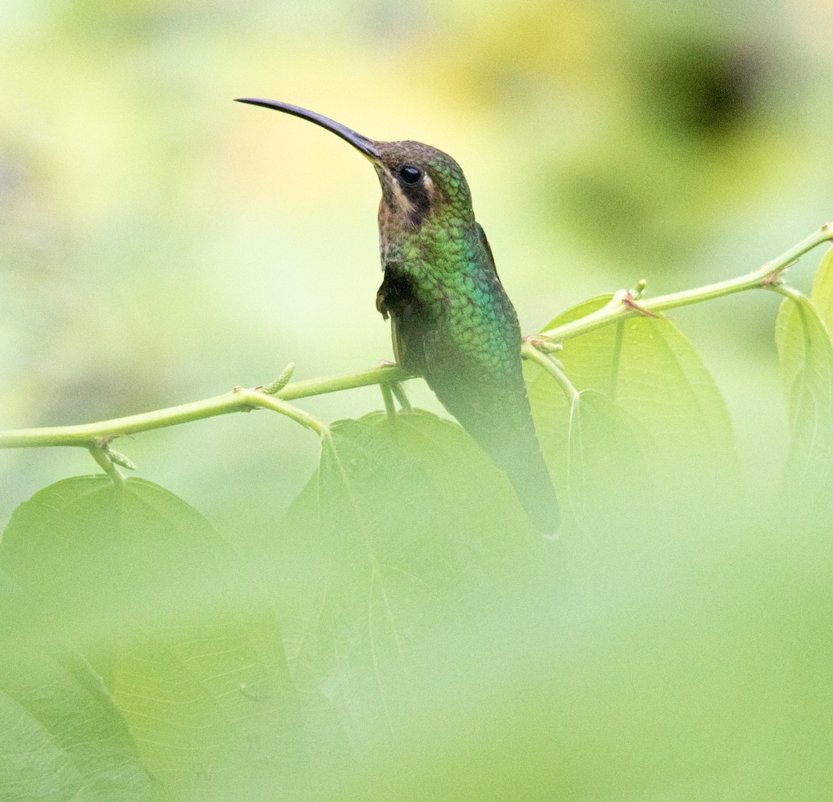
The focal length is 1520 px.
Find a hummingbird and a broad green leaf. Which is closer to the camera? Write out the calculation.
Hummingbird: pixel (450, 304), depth ≈ 37.1 cm
Broad green leaf: pixel (364, 584), depth ≈ 30.5 cm
Comparison: 30.5 < 37.1
Closer to the camera: broad green leaf
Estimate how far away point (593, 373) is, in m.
0.374
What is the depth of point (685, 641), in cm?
20.3
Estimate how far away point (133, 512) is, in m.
0.315
